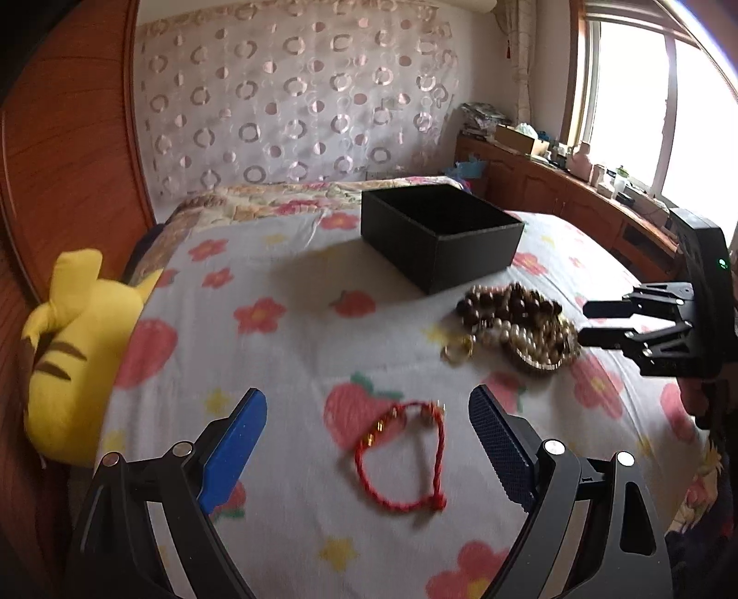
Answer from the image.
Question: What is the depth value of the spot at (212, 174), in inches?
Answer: 64.1 inches.

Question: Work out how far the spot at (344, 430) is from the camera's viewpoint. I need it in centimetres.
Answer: 15.3 centimetres.

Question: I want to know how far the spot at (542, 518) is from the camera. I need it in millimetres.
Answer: 41 millimetres.

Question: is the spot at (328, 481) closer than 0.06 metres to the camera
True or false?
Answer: False.

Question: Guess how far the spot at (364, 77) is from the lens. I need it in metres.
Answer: 1.454 metres.

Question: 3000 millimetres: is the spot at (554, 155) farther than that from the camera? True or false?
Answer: False.

